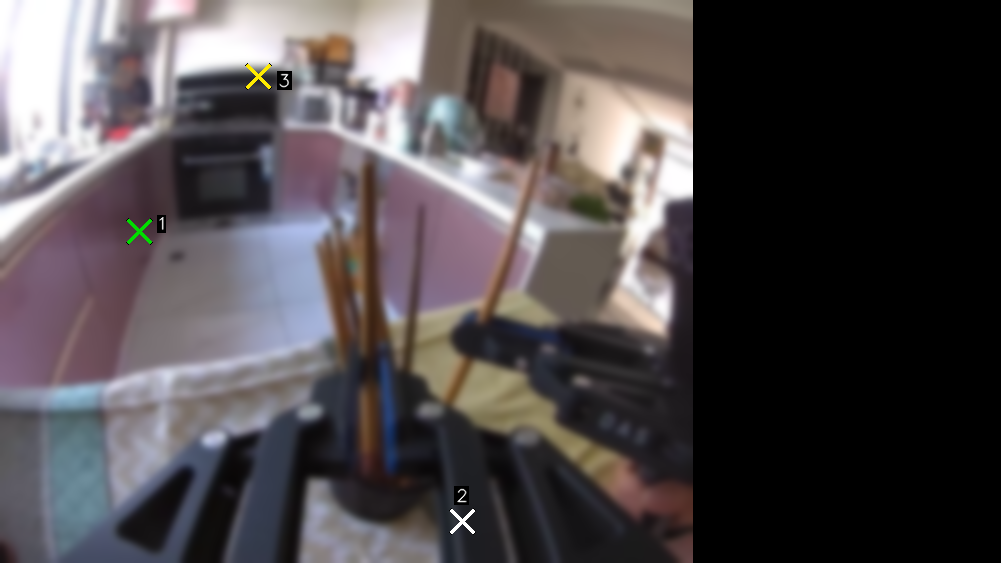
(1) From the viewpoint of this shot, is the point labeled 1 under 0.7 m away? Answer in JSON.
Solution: {"result": false}
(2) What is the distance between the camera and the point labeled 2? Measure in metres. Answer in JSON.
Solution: {"result_m": 0.04}
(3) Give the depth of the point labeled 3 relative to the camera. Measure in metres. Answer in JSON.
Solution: {"result_m": 2.04}
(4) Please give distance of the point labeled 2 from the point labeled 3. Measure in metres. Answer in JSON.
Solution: {"result_m": 2.72}
